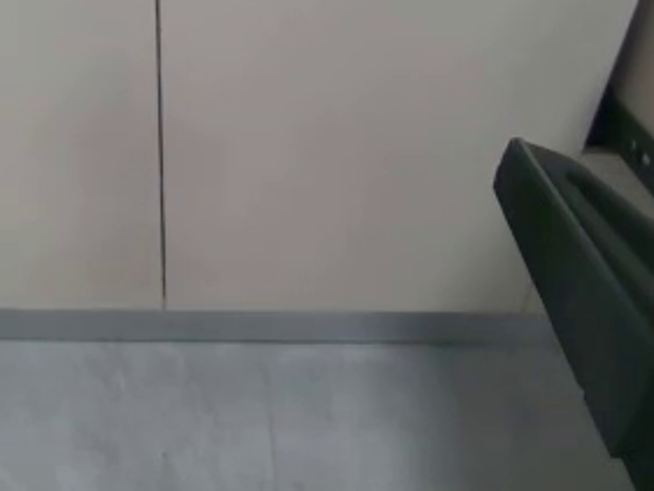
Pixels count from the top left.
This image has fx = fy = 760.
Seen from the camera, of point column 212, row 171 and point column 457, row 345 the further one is point column 457, row 345.
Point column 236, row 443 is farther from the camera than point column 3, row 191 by 15.7cm.
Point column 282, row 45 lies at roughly 66.9cm from the camera.
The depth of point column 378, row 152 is 76.6cm.
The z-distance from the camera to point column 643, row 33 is 71.5cm.
